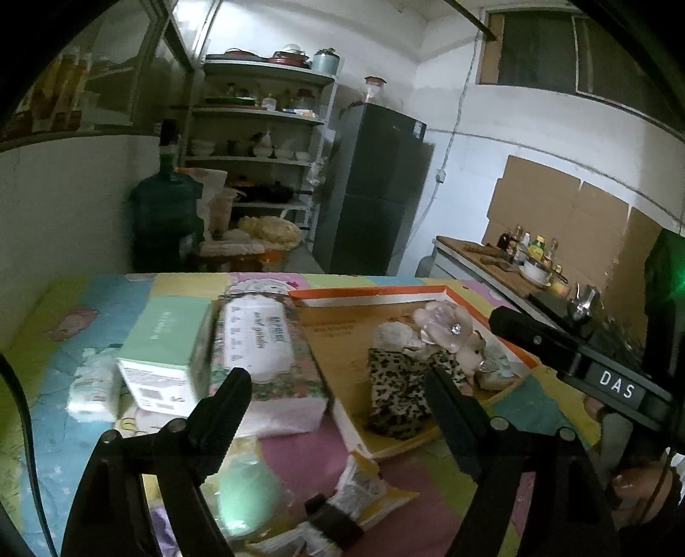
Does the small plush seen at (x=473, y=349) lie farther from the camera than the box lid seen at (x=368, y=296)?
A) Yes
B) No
B) No
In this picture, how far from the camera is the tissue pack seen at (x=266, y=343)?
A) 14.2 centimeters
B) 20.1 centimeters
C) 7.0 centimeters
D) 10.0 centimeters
B) 20.1 centimeters
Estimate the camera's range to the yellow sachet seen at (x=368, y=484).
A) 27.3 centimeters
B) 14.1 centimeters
B) 14.1 centimeters
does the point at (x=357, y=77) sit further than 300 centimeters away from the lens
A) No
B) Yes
A) No
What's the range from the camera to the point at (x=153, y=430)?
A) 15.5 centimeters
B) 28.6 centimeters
A) 15.5 centimeters
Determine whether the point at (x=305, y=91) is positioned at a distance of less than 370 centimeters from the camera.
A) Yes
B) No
A) Yes
